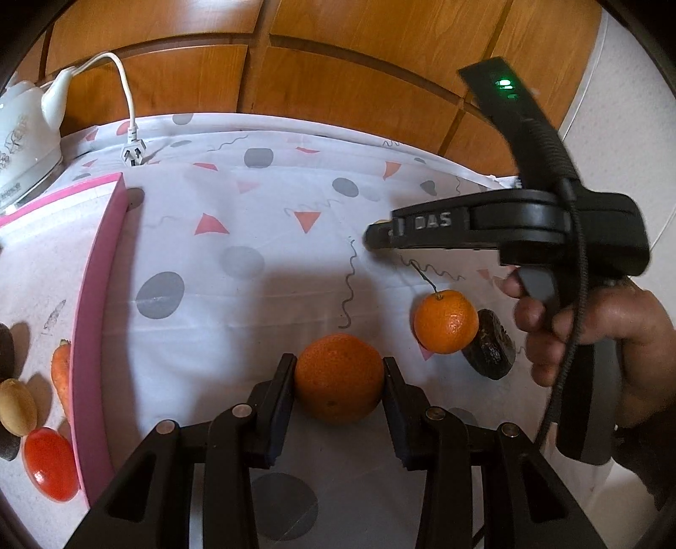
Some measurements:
> Distance of the big orange at (339, 378) from the lens?
(A) 0.027 meters
(B) 0.041 meters
(C) 0.062 meters
(D) 0.095 meters
D
> Does the big orange at (339, 378) have a width larger than 0.06 meters?
(A) No
(B) Yes
A
